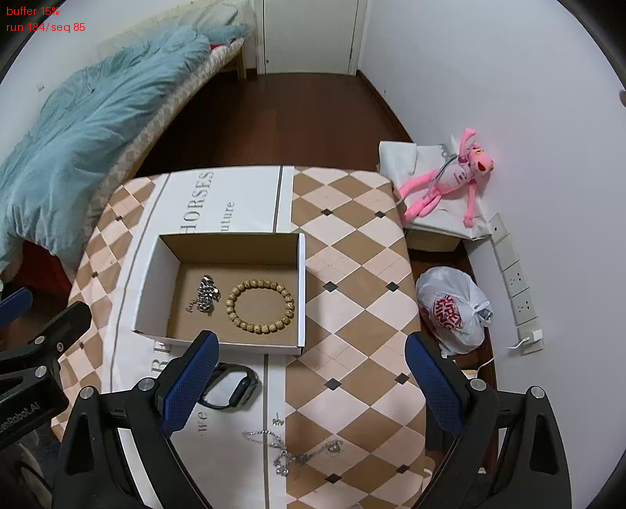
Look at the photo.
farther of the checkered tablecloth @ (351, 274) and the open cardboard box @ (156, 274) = The checkered tablecloth
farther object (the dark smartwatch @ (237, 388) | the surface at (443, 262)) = The surface at (443, 262)
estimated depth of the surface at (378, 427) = 22.7 centimetres
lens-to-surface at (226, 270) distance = 30.7 centimetres
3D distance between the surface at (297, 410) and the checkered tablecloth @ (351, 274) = 18.4 centimetres
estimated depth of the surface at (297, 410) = 23.5 centimetres
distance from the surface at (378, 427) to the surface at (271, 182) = 39.2 centimetres
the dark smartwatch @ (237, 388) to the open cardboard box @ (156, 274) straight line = 16.1 centimetres
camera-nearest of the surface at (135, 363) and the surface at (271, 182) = The surface at (135, 363)
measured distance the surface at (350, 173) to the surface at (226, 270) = 27.1 centimetres
